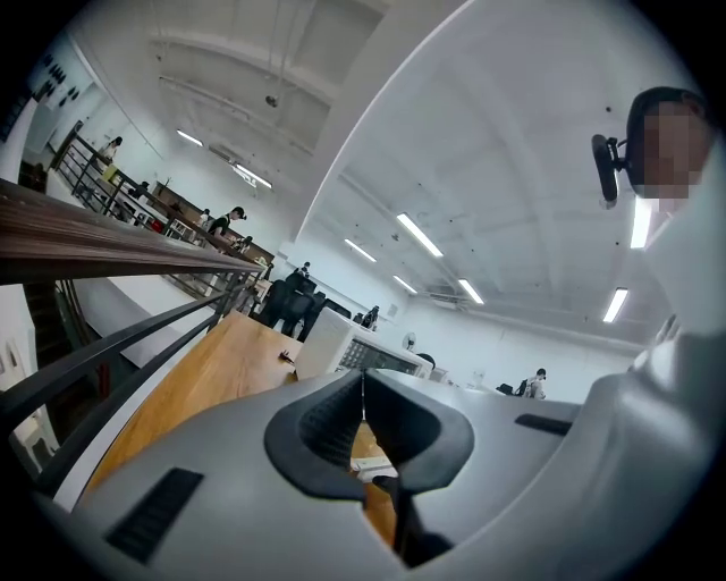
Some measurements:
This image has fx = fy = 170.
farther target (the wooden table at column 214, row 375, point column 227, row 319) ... point column 227, row 319
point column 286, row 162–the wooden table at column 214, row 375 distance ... 475 cm
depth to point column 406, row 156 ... 231 cm
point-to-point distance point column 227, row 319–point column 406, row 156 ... 310 cm
